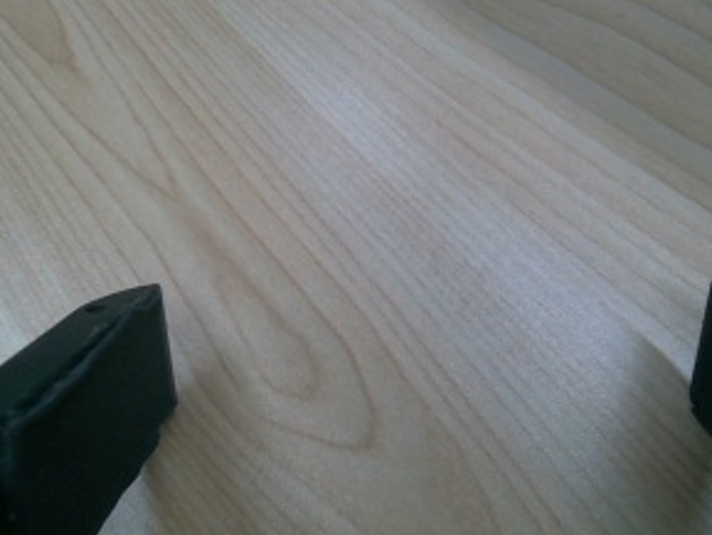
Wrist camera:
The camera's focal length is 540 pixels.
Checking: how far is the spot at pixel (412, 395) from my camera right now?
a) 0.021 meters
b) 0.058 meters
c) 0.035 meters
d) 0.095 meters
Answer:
d) 0.095 meters
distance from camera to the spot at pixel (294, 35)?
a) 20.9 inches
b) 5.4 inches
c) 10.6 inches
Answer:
b) 5.4 inches
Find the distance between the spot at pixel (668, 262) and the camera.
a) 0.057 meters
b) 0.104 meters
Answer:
b) 0.104 meters
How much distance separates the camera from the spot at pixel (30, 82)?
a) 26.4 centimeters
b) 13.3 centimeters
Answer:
b) 13.3 centimeters
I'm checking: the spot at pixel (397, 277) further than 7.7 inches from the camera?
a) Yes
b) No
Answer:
b) No
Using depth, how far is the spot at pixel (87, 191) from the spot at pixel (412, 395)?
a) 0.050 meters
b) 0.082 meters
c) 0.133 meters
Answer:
b) 0.082 meters
